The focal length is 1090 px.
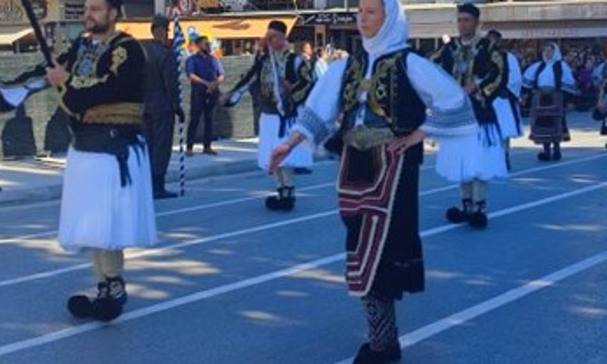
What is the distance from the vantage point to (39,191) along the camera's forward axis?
13882mm

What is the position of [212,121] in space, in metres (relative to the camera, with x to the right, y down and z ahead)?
(-1.67, -1.11, 20.17)

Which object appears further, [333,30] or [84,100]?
[333,30]

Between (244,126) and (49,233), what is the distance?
11357 millimetres

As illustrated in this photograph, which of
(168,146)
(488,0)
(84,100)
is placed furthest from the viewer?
(488,0)

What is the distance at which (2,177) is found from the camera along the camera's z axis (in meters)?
15.3

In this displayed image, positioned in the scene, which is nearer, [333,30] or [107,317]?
[107,317]

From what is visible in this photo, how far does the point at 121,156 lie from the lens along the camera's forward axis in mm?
6933

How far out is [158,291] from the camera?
8062mm

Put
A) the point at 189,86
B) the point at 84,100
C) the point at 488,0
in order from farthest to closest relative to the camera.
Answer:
the point at 488,0
the point at 189,86
the point at 84,100

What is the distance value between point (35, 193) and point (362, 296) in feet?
28.3

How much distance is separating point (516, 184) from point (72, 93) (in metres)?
8.57

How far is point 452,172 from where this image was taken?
10.7 m

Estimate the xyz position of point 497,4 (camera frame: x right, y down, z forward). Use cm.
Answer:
(761, -695, 4235)

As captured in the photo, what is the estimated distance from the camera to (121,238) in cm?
692

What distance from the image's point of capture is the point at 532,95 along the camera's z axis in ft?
63.0

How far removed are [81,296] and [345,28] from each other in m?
40.2

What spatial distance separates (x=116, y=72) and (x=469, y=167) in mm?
4783

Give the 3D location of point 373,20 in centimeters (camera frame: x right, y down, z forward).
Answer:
(39, -90, 606)

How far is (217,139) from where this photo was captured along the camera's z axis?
2159cm

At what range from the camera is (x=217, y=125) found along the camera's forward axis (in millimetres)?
21748

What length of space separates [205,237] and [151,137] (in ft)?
12.3
